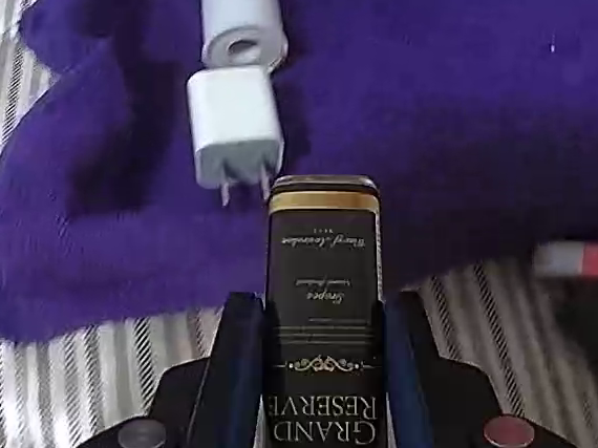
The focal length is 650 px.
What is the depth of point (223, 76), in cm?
20.3
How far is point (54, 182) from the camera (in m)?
0.163
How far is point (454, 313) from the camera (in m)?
0.200
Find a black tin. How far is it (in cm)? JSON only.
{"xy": [324, 364], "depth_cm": 11.3}
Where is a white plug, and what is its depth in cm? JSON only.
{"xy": [234, 133], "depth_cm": 19.2}
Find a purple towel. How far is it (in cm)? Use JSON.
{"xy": [435, 47], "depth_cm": 25.8}
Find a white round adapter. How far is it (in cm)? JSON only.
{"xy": [241, 19], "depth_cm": 21.6}
